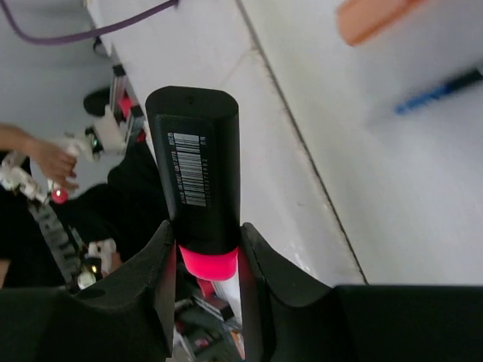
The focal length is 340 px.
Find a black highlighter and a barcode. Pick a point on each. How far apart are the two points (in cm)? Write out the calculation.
Black highlighter: at (194, 121), depth ~ 8.6 cm
Barcode: at (187, 144), depth ~ 9.2 cm
Offset in the image plane ~ 0.6 cm
Depth offset = 9.2 - 8.6 = 0.6 cm
Straight-line distance = sqrt(offset in the image plane**2 + depth offset**2) = sqrt(0.6**2 + 0.6**2) = 0.8 cm
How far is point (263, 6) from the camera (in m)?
0.296
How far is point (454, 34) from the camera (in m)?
0.174
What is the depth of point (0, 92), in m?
1.372
